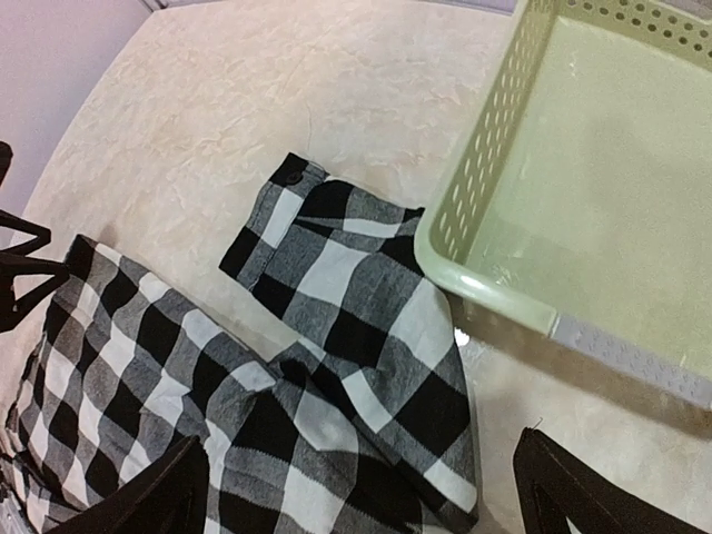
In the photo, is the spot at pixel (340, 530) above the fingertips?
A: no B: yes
A
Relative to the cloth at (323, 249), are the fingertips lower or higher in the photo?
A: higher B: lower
B
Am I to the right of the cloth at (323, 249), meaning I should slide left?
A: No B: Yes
B
